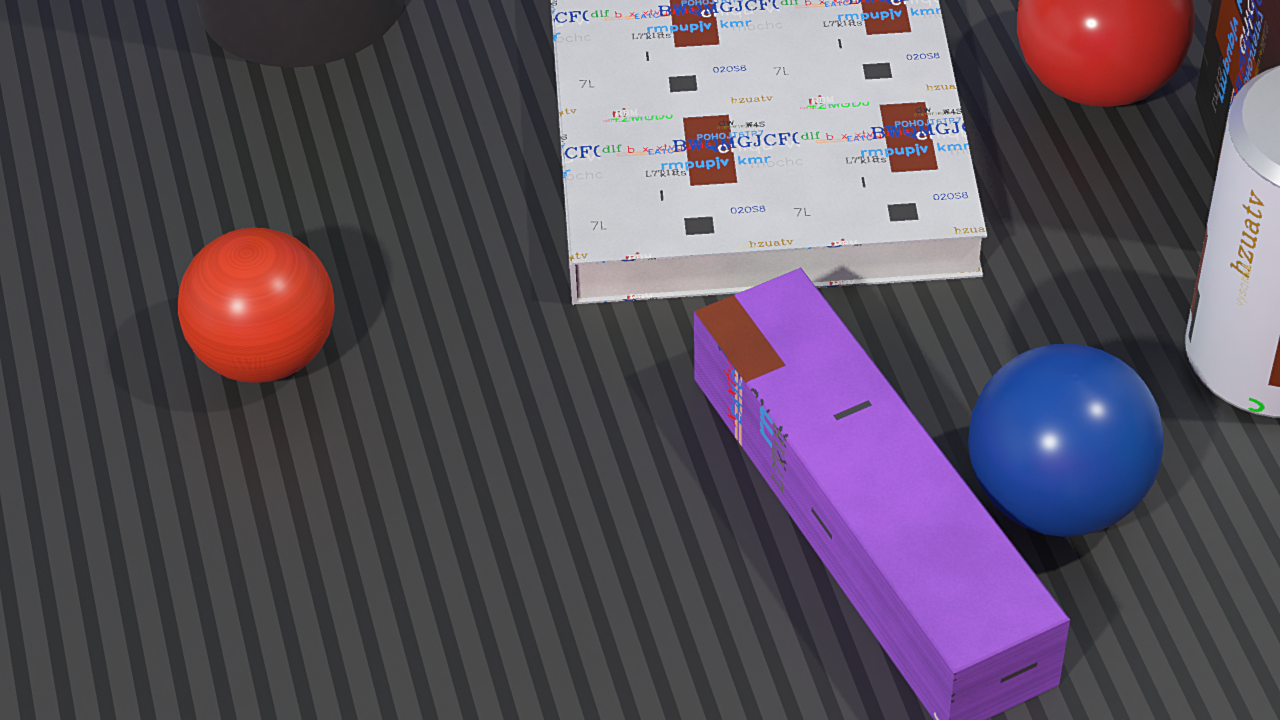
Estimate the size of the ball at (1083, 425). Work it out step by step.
Actual span: about 6.5 cm
Endpoints: (990, 498), (1142, 380)
Span in pixels = sqrt((1142 - 990)^2 + (498 - 380)^2) = 192 px
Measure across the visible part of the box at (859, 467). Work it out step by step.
Actual span: about 18.1 cm
Endpoints: (737, 293), (1023, 700)
Span in pixels = sqrt((1023 - 737)^2 + (700 - 293)^2) = 497 px
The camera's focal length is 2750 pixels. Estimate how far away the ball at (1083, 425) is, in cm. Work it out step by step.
Depth = focal length * actual span / span in pixels = 2750 * 6.5 / 192 = 93.1 cm
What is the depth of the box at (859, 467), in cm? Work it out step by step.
Depth = focal length * actual span / span in pixels = 2750 * 18.1 / 497 = 100.2 cm
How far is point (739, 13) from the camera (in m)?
1.11
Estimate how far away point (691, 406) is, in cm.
100.6
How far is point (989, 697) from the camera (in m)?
0.91
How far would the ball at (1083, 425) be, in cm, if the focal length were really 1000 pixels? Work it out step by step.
Depth = focal length * actual span / span in pixels = 1000 * 6.5 / 192 = 33.9 cm
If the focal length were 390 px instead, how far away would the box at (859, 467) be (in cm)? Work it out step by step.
Depth = focal length * actual span / span in pixels = 390 * 18.1 / 497 = 14.2 cm
